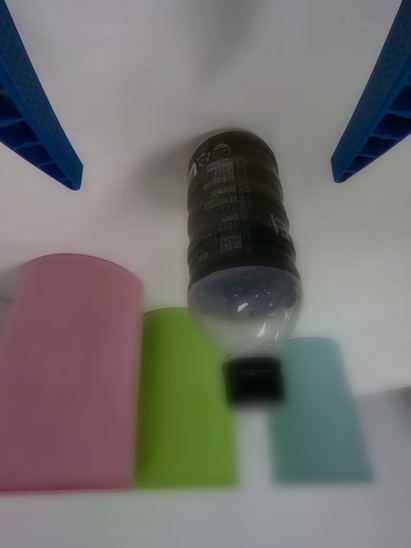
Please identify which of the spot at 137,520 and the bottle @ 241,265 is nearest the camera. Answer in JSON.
{"value": "bottle @ 241,265"}
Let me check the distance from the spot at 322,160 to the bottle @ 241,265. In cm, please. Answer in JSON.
{"value_cm": 14.3}
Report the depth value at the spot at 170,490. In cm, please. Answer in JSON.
{"value_cm": 51.7}
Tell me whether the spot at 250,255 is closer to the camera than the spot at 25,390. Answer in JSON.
{"value": true}
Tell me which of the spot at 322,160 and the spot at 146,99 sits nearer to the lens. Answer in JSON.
{"value": "spot at 146,99"}
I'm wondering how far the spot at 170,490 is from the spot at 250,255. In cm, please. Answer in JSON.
{"value_cm": 49.2}
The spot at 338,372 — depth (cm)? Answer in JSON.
{"value_cm": 57.4}
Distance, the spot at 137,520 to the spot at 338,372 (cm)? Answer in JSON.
{"value_cm": 38.2}
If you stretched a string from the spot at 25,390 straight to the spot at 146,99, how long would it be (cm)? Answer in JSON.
{"value_cm": 25.4}
